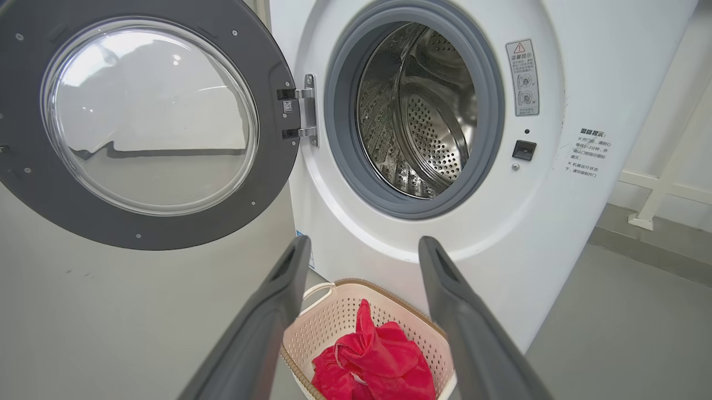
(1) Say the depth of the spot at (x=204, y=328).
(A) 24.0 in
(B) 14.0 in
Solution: (A) 24.0 in
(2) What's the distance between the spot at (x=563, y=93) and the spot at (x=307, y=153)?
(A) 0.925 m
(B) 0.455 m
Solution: (B) 0.455 m
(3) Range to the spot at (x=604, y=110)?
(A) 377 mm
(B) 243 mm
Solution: (B) 243 mm
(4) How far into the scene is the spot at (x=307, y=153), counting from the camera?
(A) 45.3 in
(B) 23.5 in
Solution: (B) 23.5 in
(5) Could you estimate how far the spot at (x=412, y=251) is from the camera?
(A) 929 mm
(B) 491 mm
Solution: (B) 491 mm
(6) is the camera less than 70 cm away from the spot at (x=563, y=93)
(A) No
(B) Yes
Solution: (B) Yes
